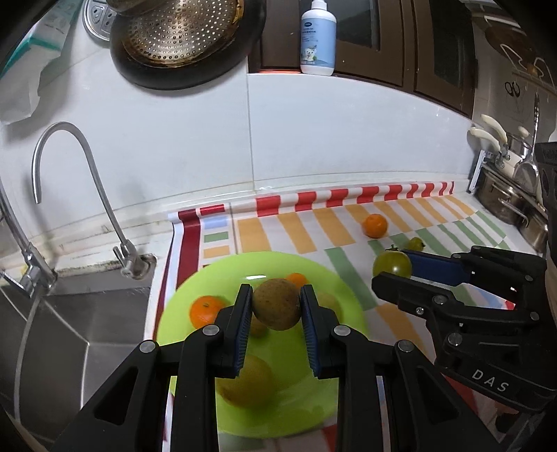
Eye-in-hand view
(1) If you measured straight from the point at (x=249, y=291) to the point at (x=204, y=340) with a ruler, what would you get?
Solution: 4.6cm
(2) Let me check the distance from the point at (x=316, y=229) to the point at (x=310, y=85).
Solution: 24.1cm
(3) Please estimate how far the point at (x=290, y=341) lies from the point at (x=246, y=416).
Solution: 9.1cm
